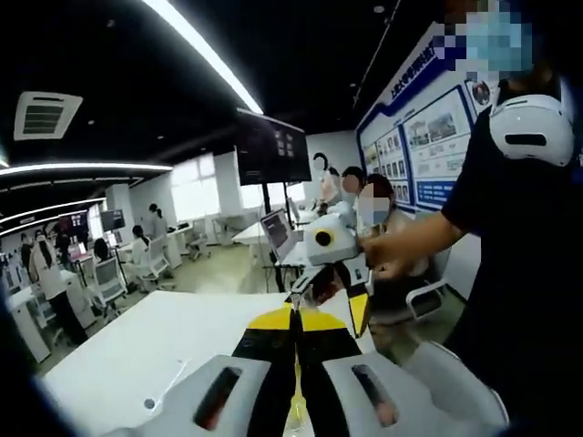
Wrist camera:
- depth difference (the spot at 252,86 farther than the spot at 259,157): 1.51 metres
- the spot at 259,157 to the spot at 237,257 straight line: 3.48 metres
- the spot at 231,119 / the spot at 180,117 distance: 1.06 metres
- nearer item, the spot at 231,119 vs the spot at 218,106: the spot at 218,106
